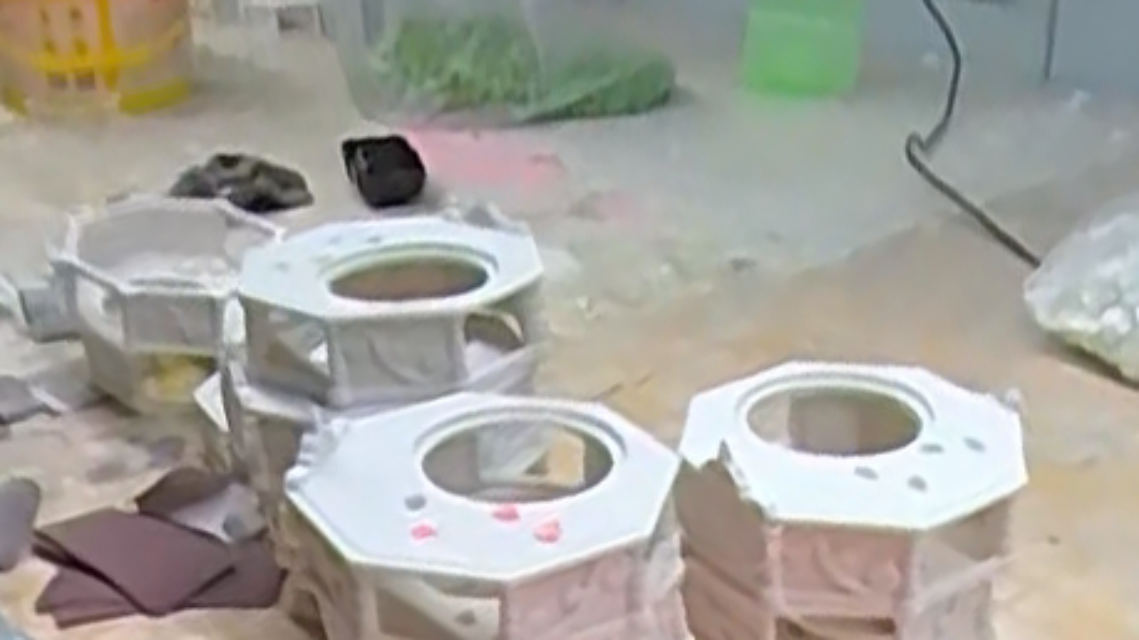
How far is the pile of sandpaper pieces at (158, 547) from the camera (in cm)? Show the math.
Edges: (37, 555), (267, 533)
Actual size ≈ 10.0 cm
Size in pixels = sqrt((267 - 37)^2 + (555 - 533)^2) = 231 px
Focal length ≈ 1590 px
Distance from the camera = focal length * actual size / size in pixels = 1590 * 10.0 / 231 = 68.8 cm
